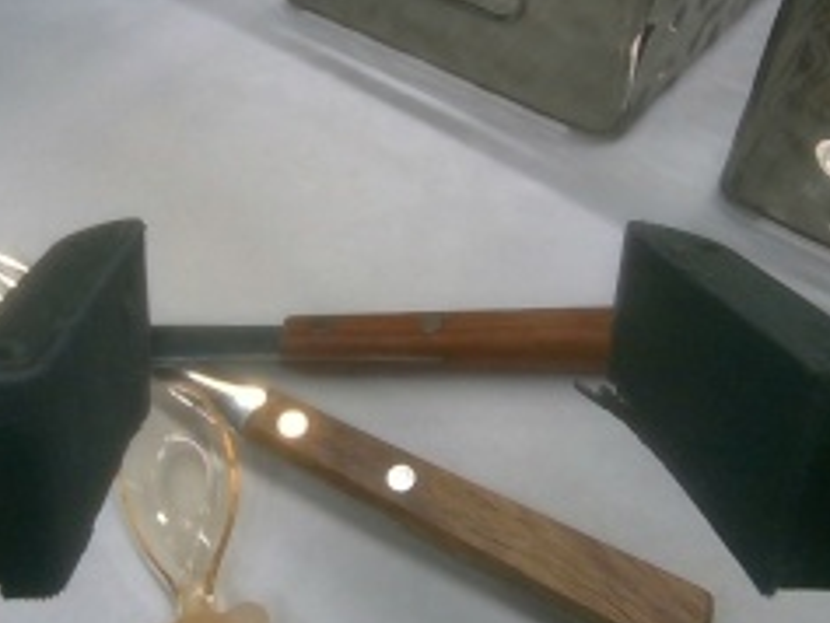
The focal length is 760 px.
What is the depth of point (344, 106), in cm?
26.3
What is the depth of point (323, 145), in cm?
25.1
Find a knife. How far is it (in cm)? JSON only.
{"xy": [537, 337], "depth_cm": 17.8}
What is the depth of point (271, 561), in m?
0.165
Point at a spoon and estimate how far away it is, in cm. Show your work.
Location: (180, 467)
Opposite edges: (126, 524), (236, 504)
Size in the image = √((236 - 126)² + (524 - 504)²) = 112 px
Real size ≈ 2.6 cm
Distance = focal length × real size / size in the image = 760 × 2.6 / 112 = 17.6 cm
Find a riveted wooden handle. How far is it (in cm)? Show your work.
Location: (614, 593)
Opposite edges: (464, 553), (490, 496)
Size in the image = √((490 - 464)² + (553 - 496)²) = 63 px
Real size ≈ 1.2 cm
Distance = focal length × real size / size in the image = 760 × 1.2 / 63 = 14.5 cm
